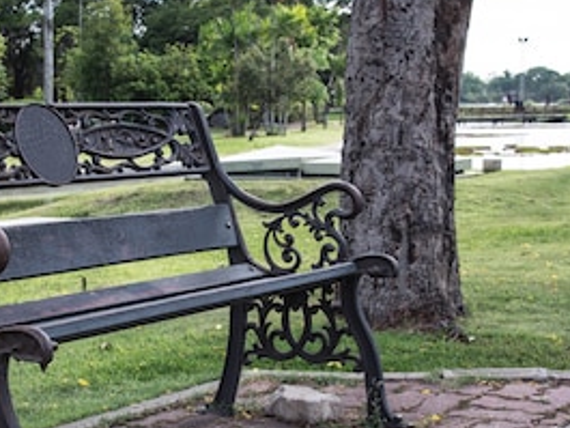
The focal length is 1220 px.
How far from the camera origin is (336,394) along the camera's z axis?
5.55 metres

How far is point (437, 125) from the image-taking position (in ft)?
22.5

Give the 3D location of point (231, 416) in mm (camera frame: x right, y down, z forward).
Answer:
(-231, 872, 5235)

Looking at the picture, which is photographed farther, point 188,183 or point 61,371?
point 188,183

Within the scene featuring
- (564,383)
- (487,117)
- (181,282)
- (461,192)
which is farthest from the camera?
(487,117)

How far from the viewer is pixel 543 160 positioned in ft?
95.7

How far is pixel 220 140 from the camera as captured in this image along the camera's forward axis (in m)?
44.9

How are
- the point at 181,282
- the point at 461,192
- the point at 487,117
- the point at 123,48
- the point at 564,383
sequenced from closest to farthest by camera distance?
the point at 181,282, the point at 564,383, the point at 461,192, the point at 123,48, the point at 487,117

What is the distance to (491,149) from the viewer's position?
116 feet

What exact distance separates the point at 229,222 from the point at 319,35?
6811cm

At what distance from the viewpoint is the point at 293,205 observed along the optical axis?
523cm

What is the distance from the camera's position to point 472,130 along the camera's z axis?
5856cm

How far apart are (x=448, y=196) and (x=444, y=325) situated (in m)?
0.73

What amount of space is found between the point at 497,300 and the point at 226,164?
12825mm

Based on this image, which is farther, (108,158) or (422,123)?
(422,123)

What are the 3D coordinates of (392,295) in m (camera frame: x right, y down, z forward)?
(0.61, 0.47, 6.98)

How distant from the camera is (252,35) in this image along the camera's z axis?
5658 centimetres

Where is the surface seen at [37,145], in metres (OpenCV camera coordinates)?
(-0.93, -0.26, 4.55)

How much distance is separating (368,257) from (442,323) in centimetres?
199

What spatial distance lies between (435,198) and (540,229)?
285 inches

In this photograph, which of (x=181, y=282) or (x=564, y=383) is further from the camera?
(x=564, y=383)

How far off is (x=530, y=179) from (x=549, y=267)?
10298 mm

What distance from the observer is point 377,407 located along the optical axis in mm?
4966
